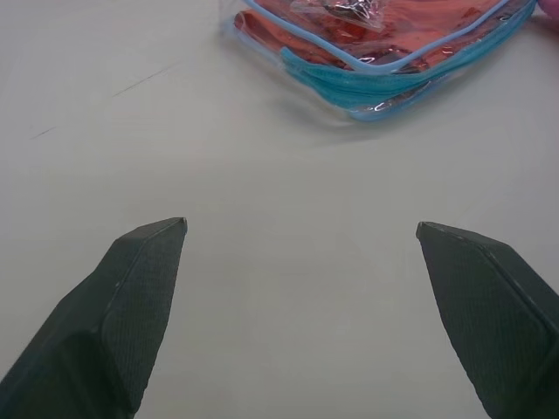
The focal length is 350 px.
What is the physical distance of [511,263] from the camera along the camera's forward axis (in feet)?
0.225

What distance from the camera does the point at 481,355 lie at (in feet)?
0.231

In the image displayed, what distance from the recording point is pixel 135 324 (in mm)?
66

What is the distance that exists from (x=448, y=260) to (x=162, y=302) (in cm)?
7.0

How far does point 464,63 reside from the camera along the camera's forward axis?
0.226m

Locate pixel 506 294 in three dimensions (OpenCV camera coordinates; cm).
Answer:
(4.3, 1.6, 6.4)

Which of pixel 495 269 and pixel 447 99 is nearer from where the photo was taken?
pixel 495 269

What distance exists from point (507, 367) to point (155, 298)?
72 mm

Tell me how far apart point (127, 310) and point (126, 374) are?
12mm

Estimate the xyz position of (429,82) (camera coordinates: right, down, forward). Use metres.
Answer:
(0.096, -0.082, 0.219)

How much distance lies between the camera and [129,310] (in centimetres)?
6.4

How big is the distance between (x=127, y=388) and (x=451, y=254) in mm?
76

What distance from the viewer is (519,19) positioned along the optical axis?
25.1cm

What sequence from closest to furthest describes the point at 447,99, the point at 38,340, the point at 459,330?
the point at 38,340 → the point at 459,330 → the point at 447,99

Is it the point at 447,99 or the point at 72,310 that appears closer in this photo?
the point at 72,310

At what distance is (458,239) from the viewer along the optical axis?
0.265ft

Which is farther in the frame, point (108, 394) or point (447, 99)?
point (447, 99)

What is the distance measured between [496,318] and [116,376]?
72 millimetres

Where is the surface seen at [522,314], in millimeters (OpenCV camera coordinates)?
(43, 19, 60)

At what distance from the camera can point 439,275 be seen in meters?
0.089

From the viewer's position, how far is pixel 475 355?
7.2 cm

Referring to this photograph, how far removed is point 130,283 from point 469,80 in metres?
0.258

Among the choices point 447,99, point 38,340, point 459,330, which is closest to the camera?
point 38,340
